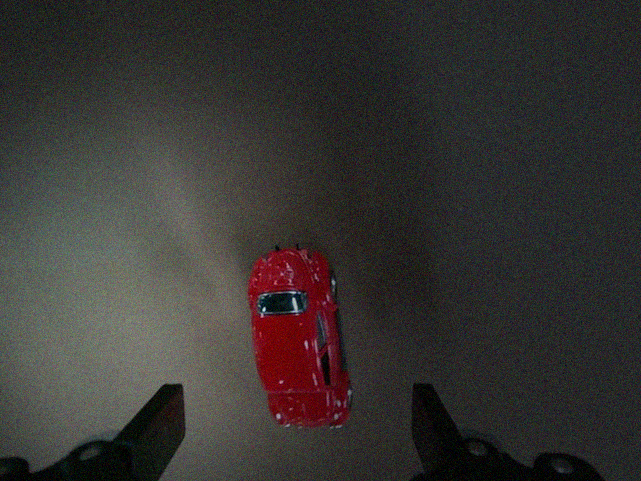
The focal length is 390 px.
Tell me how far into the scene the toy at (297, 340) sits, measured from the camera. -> 0.170 meters
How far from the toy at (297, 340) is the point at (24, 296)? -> 0.176 meters
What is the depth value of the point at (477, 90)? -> 0.162 meters
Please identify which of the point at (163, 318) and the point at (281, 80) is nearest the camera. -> the point at (281, 80)
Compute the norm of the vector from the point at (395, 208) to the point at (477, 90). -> 0.060 meters
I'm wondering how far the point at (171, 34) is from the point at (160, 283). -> 0.126 meters
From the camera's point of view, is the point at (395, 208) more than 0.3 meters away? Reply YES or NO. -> NO
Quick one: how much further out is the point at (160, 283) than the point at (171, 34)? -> 0.040 meters
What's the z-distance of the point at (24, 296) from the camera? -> 0.228 meters
